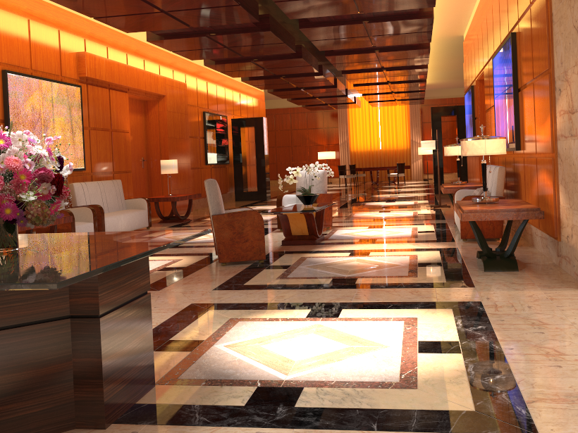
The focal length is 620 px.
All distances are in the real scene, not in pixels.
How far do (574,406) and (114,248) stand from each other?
7.20 feet

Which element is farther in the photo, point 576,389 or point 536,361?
point 536,361

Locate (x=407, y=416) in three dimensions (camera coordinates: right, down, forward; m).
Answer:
(0.51, 0.86, 2.74)

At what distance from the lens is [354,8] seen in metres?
8.77

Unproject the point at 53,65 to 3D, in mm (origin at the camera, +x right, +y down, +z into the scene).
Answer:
(-3753, -2415, 9942)

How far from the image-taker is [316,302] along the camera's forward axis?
16.4 ft

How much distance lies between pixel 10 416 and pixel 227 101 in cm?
1685

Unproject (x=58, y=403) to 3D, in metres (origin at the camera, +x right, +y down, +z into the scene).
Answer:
(-0.99, 0.80, 2.78)

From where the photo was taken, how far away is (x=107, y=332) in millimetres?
2825

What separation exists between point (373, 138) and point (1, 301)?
27378 millimetres

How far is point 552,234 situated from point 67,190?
456cm

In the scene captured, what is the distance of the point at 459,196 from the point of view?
31.0 ft

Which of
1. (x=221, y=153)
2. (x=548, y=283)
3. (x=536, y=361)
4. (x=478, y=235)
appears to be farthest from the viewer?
(x=221, y=153)

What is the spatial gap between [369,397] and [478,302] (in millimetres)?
2020

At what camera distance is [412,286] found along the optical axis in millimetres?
5375

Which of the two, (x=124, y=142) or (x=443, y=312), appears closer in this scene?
(x=443, y=312)

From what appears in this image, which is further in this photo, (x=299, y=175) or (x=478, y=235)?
(x=299, y=175)

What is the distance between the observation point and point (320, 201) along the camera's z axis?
386 inches

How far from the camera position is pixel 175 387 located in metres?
3.27

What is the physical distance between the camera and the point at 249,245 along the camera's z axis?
22.9 ft

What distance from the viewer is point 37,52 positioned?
953 centimetres

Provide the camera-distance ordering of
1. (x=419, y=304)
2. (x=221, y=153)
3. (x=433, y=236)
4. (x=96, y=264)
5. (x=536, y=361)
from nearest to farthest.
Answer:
(x=96, y=264) < (x=536, y=361) < (x=419, y=304) < (x=433, y=236) < (x=221, y=153)

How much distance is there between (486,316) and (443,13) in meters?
10.4
